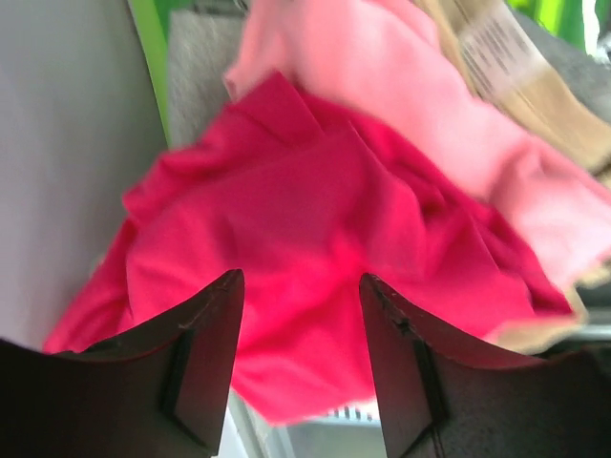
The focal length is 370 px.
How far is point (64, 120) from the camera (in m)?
0.199
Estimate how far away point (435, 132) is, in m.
0.154
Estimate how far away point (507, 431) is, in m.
0.049
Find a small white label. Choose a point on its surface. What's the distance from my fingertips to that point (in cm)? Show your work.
Where the fingertips would meet: at (302, 280), depth ≈ 14.9 cm
Small white label: at (501, 56), depth ≈ 14.6 cm
Forward = object depth − fingertip depth = 14.6 − 14.9 = -0.3 cm
Right of the fingertips ≈ 7.9 cm
Down from the fingertips ≈ -8.9 cm
Distance = √(forward² + right² + down²) = √((-0.3)² + 7.9² + (-8.9)²) = 11.9 cm
